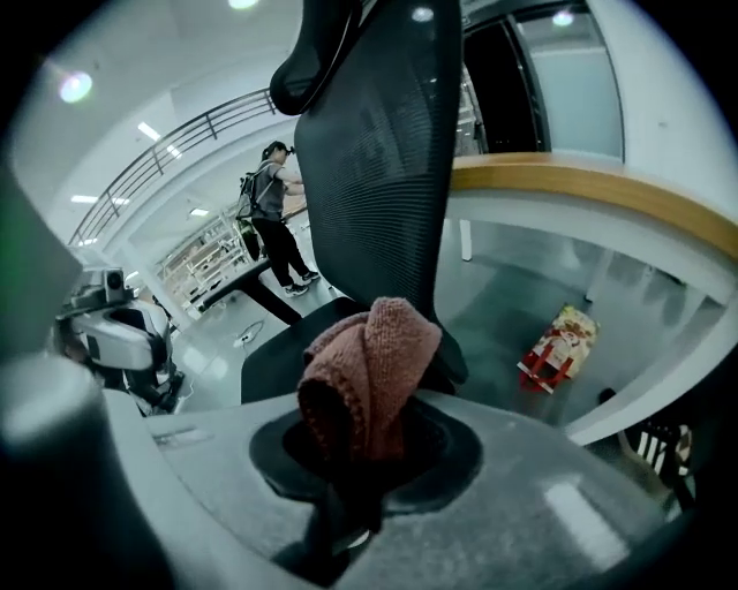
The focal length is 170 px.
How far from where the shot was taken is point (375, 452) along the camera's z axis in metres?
0.07

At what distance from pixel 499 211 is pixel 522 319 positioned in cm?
86.5

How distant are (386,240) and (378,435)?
0.20 meters

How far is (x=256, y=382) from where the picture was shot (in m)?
0.43

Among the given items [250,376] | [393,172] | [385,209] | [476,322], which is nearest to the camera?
[393,172]

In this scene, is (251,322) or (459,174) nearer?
(459,174)

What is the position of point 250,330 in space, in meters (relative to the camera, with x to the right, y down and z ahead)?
(-1.247, 0.325, 1.597)

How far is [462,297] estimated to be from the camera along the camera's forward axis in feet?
3.20

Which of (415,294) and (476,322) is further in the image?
(476,322)

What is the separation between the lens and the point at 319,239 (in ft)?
1.38

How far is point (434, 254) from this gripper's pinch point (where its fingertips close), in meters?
0.12

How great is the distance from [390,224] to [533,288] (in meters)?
1.12

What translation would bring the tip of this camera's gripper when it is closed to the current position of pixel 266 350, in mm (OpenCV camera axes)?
(-334, 117, 406)

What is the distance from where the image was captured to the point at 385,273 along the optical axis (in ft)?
0.78

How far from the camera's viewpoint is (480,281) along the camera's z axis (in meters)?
1.02

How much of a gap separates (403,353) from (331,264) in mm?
369

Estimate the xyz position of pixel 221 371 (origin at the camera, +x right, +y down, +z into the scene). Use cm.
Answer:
(-136.4, 66.7, 124.8)

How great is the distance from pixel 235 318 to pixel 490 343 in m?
2.65

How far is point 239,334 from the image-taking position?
1.63 meters

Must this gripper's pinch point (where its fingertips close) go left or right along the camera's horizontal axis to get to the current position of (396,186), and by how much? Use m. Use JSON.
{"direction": "right", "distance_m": 0.033}

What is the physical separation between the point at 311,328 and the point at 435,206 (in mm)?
491

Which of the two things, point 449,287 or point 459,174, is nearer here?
point 459,174

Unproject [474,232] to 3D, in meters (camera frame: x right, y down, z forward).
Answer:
(1.011, -0.653, 1.507)

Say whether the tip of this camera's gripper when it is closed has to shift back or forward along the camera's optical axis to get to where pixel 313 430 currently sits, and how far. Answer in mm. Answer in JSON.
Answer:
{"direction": "back", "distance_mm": 46}

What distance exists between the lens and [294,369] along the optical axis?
1.401ft

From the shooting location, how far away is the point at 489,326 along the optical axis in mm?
774

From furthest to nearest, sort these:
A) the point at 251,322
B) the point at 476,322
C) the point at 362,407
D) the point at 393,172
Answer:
the point at 251,322
the point at 476,322
the point at 393,172
the point at 362,407
